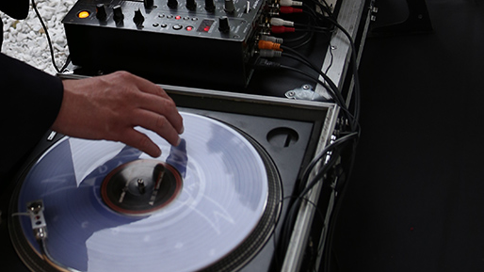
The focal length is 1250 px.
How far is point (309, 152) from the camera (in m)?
1.408
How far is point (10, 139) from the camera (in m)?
1.427
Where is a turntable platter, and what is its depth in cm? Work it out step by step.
Pixel: (150, 209)
Edges: (9, 227), (281, 193)
Size in pixels = sqrt((281 - 9)^2 + (227 - 193)^2) = 274 px
Physical size ≈ 29.7 cm
Distance = focal length * physical size / size in pixels = 1250 * 29.7 / 274 = 135.5 cm
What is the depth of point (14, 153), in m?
1.438
